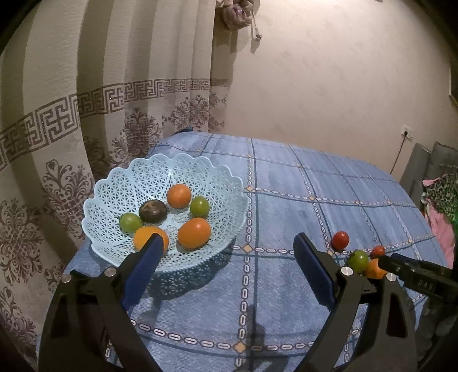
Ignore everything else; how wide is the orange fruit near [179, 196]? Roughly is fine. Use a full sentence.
The span of the orange fruit near [179, 196] from edge to edge is 0.04 m.
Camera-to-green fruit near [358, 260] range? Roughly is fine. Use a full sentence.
The green fruit near [358, 260] lies at roughly 0.18 m from the camera.
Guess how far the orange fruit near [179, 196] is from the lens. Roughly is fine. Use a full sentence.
Judging by eye, the orange fruit near [179, 196] is 0.25 m from the camera.
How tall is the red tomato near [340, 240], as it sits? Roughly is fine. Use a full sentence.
In this pose, the height of the red tomato near [340, 240] is 0.02 m.
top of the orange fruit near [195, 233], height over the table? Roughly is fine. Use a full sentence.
Measured up from the table, the highest point of the orange fruit near [195, 233] is at 0.03 m.
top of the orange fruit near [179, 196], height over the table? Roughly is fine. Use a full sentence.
Measured up from the table, the highest point of the orange fruit near [179, 196] is at 0.03 m.
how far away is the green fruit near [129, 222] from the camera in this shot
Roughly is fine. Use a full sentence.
The green fruit near [129, 222] lies at roughly 0.20 m from the camera.
